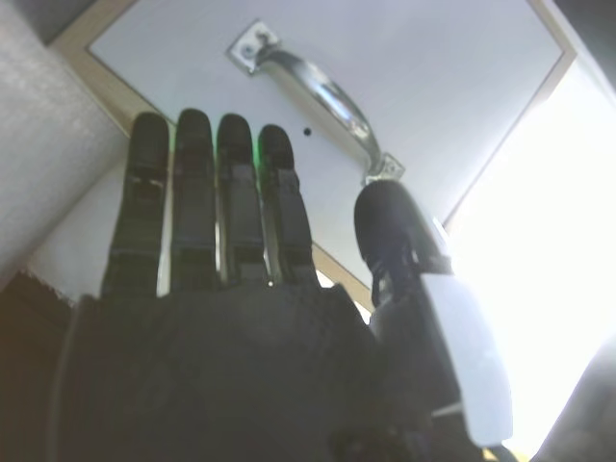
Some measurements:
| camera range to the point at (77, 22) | 16.2 centimeters |
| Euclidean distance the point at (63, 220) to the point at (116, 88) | 24.1 centimeters |
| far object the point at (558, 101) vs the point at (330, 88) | the point at (558, 101) |
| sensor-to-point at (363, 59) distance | 20.8 centimeters |
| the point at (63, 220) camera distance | 33.3 centimeters |
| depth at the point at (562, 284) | 49.5 centimeters |
